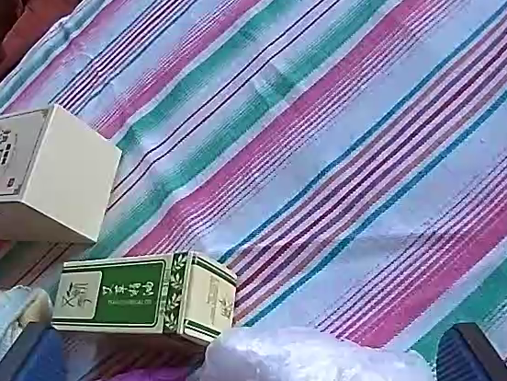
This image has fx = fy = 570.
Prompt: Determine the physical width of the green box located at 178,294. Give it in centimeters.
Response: About 3 centimeters.

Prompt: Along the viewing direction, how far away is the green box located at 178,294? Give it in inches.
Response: The green box located at 178,294 sits about 8 inches away.

